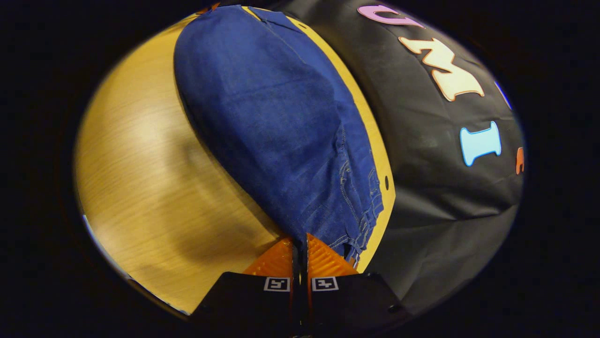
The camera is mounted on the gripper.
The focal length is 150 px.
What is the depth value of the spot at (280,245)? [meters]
About 0.113 meters
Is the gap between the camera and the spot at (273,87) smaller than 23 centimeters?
Yep
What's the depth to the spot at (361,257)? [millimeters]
About 258 millimeters
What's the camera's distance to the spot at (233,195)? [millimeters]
About 106 millimeters
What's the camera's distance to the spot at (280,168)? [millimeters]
About 132 millimeters
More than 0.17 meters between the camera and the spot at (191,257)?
Nope
